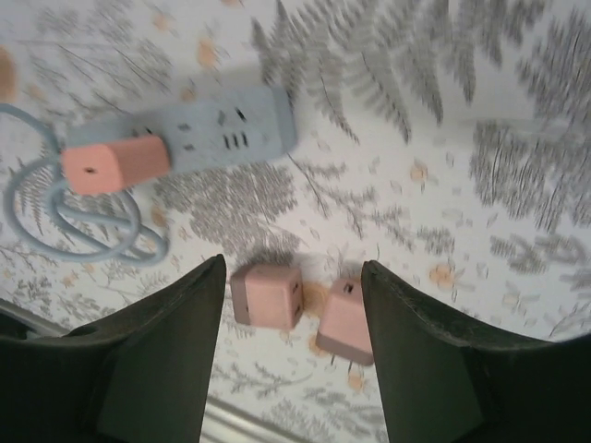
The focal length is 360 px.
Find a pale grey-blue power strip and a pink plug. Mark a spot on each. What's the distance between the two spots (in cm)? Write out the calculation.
Pale grey-blue power strip: pixel (238, 126), depth ≈ 21.5 cm
Pink plug: pixel (102, 168), depth ≈ 20.1 cm
Offset across the image ≈ 7.9 cm
Depth offset = 21.5 − 20.1 = 1.4 cm
Total distance = √(offset across the image² + depth offset²) = √(7.9² + 1.4²) = 8.0 cm
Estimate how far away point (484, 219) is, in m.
0.207
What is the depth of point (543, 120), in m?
0.184
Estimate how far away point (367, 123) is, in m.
0.215
